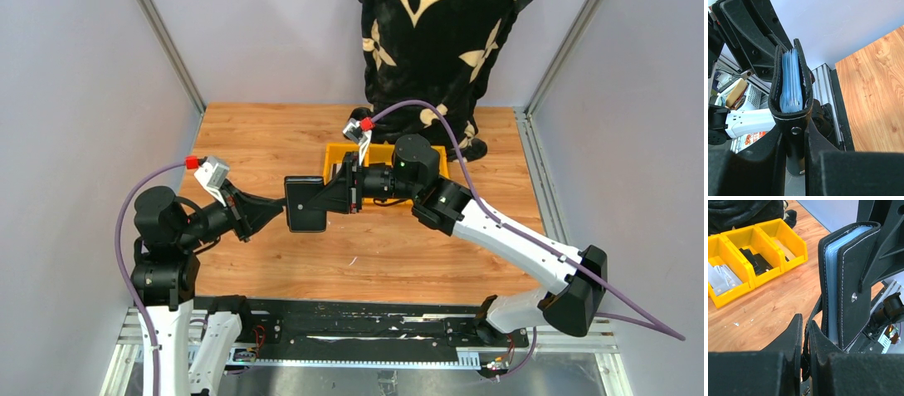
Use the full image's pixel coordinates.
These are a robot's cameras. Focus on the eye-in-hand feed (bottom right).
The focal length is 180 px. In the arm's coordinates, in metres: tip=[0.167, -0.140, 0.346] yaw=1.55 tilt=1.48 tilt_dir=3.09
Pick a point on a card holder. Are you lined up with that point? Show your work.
Card holder: pixel (849, 281)
Where the gripper would land if lowered straight down: (755, 383)
Offset right in the picture ≈ 0.021 m
Offset up in the picture ≈ 0.020 m
Picture right, in the arm's axes = (cos(yaw), sin(yaw)) = (cos(1.55), sin(1.55)) = (0.021, 1.000)
Picture up, in the arm's axes = (-sin(yaw), cos(yaw)) = (-1.000, 0.021)
Move = offset right · picture right + offset up · picture up = 0.021 · (0.021, 1.000) + 0.020 · (-1.000, 0.021) = (-0.020, 0.021) m
Goal = tip + move = (0.167, -0.140) + (-0.020, 0.021) = (0.147, -0.119) m
Distance to move = √((-0.020)² + 0.021²) = 0.029 m
Lined up (within 0.02 m)? 0.029 ≥ 0.02, so no
